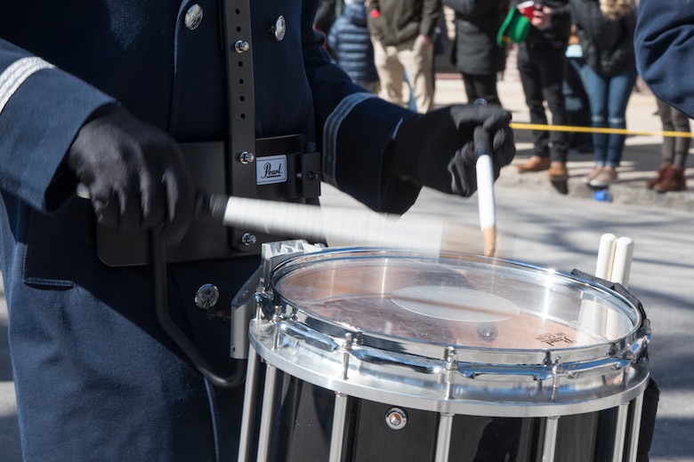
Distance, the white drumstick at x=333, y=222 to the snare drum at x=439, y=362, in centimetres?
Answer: It comes to 19.3 cm.
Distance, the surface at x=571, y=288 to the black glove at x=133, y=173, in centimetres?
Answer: It comes to 54.4 cm.
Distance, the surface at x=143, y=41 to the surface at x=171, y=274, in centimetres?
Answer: It comes to 25.8 cm.
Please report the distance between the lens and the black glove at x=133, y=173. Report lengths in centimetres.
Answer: 144.5 cm from the camera.
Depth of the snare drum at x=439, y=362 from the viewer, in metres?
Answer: Close to 1.467 m.
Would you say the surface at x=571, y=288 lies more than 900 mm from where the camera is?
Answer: Yes.
